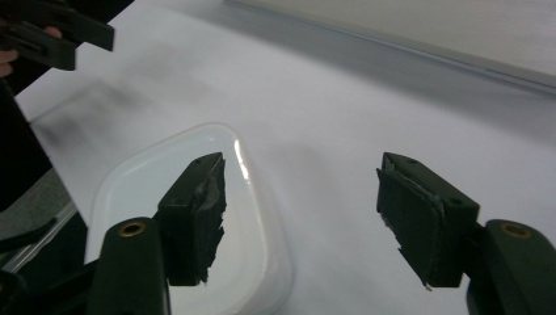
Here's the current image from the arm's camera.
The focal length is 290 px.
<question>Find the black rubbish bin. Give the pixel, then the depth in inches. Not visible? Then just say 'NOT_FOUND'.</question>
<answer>NOT_FOUND</answer>
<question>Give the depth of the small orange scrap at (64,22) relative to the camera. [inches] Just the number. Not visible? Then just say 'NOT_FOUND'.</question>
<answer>NOT_FOUND</answer>
